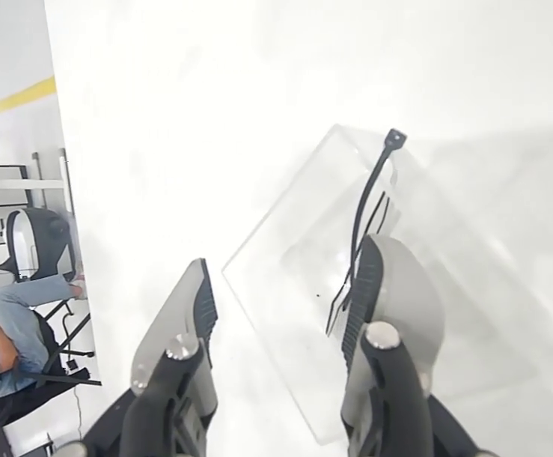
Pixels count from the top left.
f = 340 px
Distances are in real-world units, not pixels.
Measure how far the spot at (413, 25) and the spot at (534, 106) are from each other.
0.054 m

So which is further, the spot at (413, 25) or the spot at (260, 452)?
The spot at (260, 452)

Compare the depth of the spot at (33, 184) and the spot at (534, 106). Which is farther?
The spot at (33, 184)

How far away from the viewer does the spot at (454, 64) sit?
0.124 m

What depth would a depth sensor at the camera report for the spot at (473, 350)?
0.124 m

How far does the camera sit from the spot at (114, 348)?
0.399 m

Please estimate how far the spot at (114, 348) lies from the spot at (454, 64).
0.434 m

